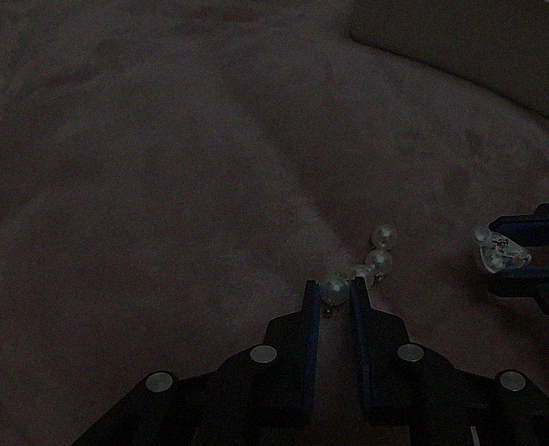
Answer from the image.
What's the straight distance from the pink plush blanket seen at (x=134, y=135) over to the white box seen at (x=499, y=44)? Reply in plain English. Just about 25.1 cm.
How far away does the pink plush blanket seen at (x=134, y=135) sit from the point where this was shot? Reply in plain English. It's 15.9 cm away.
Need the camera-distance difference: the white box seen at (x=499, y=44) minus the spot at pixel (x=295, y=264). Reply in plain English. Approximately 4.4 cm.
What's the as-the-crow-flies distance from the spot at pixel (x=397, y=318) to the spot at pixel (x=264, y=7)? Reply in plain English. About 27.9 cm.
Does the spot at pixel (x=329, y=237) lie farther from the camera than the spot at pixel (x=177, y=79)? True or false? False
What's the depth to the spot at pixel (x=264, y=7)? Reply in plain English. 25.5 cm.
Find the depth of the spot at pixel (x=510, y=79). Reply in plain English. About 19.6 cm from the camera.
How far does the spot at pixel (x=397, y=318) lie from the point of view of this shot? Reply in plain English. Estimated at 9.3 cm.
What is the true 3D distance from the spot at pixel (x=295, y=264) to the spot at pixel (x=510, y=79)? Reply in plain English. I'd say 22.6 cm.
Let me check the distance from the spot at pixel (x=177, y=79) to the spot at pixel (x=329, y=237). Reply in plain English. Roughly 13.8 cm.
